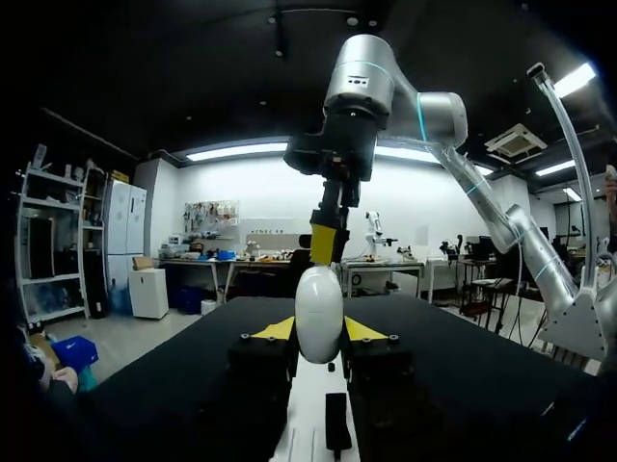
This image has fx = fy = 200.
> Which is closer to the camera if you compare the spot at pixel (423,89) and the spot at pixel (335,192)?
The spot at pixel (335,192).
> Need the closer of the spot at pixel (421,191) and the spot at pixel (259,141) to the camera.
The spot at pixel (259,141).
> Distance of the spot at pixel (431,221) from the lens?
10.6 feet.
> Along the viewing direction, how far away is the spot at pixel (427,196)?
10.7 feet.
> From where this photo was taken, how far away is the spot at pixel (213,127)?
9.2 feet.
